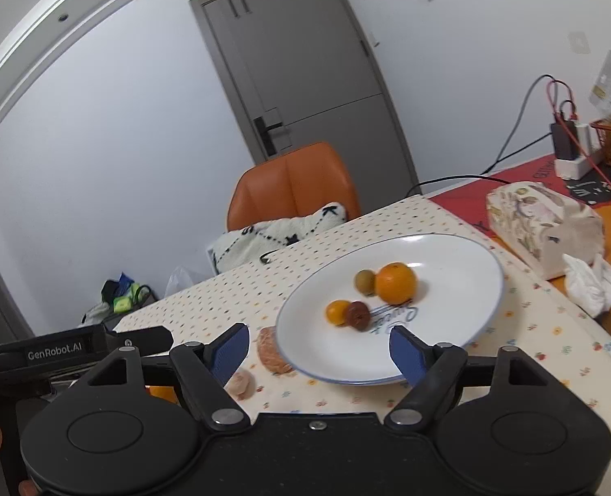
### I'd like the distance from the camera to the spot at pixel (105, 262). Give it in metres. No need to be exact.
1.79 metres.

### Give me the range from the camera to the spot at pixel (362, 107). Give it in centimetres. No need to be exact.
161 centimetres.

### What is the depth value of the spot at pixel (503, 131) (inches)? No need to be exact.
31 inches.

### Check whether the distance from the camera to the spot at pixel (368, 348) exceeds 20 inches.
No.

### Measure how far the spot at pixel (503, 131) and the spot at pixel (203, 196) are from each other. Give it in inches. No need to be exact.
61 inches.

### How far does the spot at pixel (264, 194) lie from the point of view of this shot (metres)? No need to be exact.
1.03 metres.

